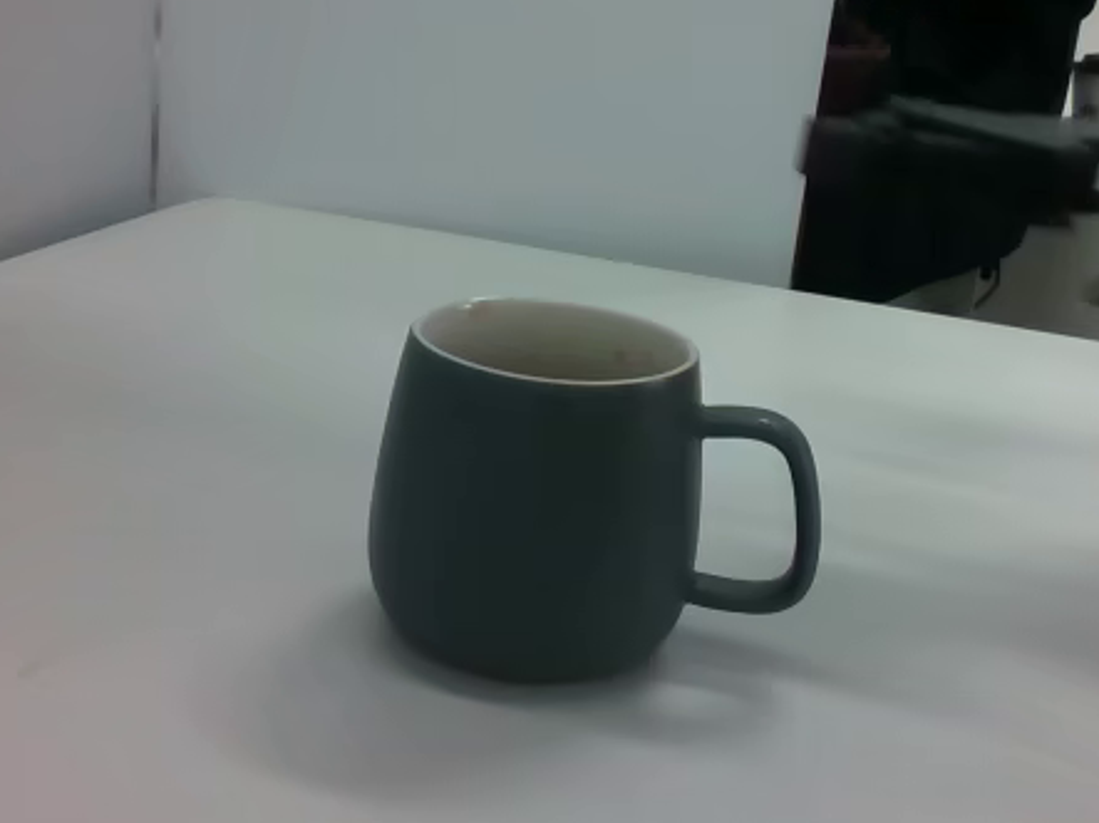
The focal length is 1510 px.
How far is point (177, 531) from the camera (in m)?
0.485
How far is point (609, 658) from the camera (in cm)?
41.3
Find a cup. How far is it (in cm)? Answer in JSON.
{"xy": [537, 487], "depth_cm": 39.2}
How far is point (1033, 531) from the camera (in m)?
0.549
